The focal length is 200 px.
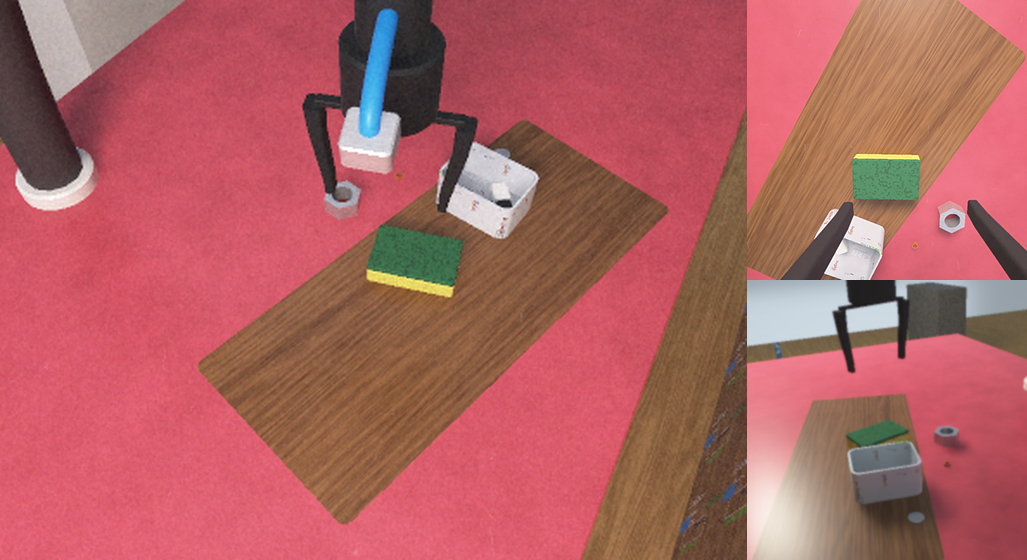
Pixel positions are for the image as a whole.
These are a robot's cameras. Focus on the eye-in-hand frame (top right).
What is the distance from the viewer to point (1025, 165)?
0.29 metres

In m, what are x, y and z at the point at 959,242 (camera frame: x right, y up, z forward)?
(0.124, -0.175, 0.329)

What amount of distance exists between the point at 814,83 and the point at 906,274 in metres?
0.35

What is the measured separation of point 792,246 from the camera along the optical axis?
0.35m

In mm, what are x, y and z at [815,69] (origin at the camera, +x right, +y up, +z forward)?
(-95, 96, 278)

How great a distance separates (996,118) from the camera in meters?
0.28

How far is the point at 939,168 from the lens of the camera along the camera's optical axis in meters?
0.30

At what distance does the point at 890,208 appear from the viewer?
321 millimetres

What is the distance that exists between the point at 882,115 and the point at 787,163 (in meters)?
0.16

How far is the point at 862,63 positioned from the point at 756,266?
38.8 centimetres

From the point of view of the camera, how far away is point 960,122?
28.0 centimetres

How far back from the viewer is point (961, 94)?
27.0cm

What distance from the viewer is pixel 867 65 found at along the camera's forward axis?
0.27 meters

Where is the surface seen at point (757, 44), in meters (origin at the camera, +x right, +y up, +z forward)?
(-0.168, 0.126, 0.276)

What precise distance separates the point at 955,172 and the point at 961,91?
121mm

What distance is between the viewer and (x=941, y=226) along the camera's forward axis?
0.987 ft
